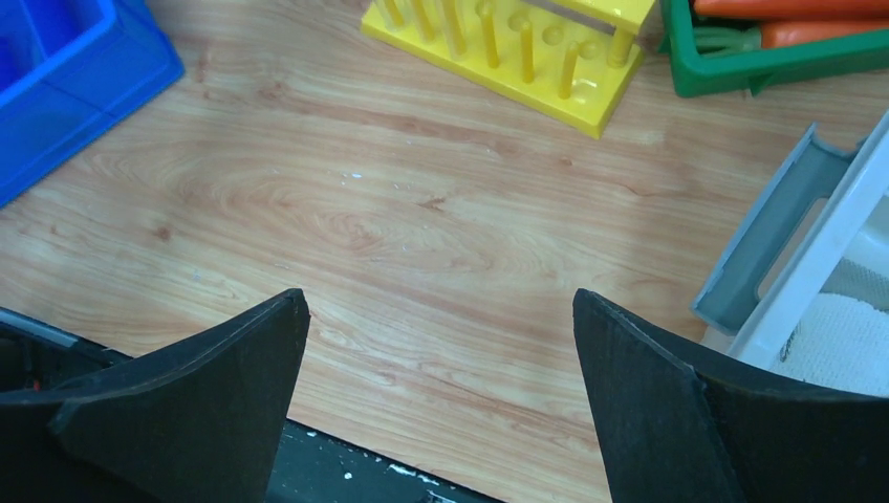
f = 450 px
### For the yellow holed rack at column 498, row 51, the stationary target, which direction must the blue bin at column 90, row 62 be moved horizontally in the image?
right

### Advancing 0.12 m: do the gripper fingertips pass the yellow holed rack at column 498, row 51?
no

